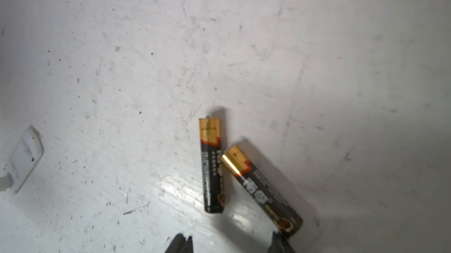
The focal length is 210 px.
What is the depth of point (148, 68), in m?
0.121
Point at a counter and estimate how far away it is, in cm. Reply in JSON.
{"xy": [93, 53], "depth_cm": 13.7}
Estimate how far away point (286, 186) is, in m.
0.095
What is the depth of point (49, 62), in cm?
15.5
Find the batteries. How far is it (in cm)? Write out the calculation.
Pixel: (213, 166)
Edges: (209, 116), (214, 213)
Size in the image = √((214 − 209)² + (213 − 116)²) = 97 px
Actual size ≈ 4.3 cm
Depth = focal length × actual size / size in the image = 210 × 4.3 / 97 = 9.3 cm
